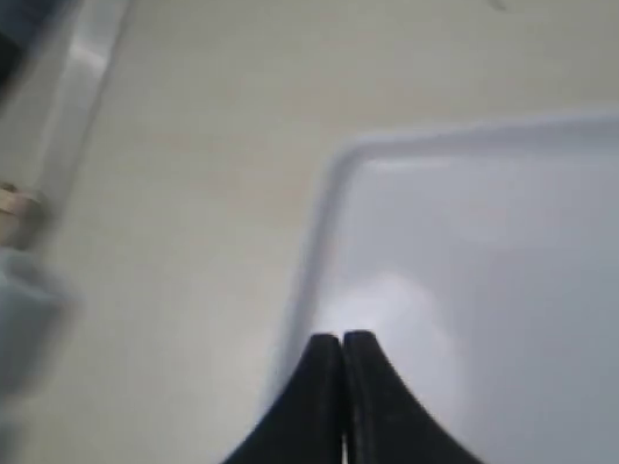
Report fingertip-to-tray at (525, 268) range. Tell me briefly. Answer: 6.7 in from the fingertips.
